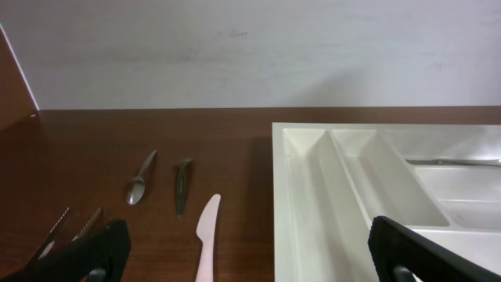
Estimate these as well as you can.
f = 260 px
**Question:** Nearer to the end effector: the shiny metal spoon at column 135, row 195 or the white knife at column 206, row 228?
**Answer:** white knife

